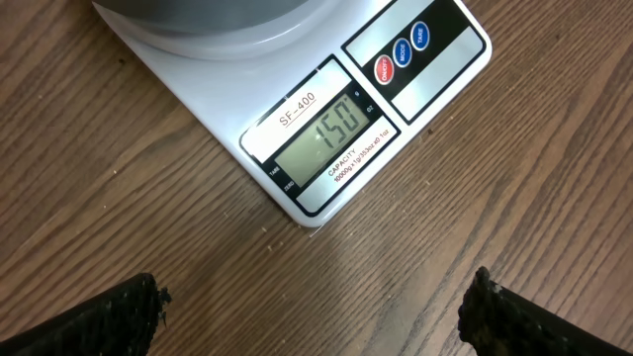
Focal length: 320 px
The camera sees the surface at [429, 143] at a depth of 19.0cm.
Comparing how far the surface at [570, 56] and the surface at [350, 48] are from the camera, the farther is the surface at [570, 56].
As far as I can tell, the surface at [357, 101] is 16.9cm from the camera.
The surface at [76, 269] and the surface at [270, 61] sit about 15.0cm from each other.
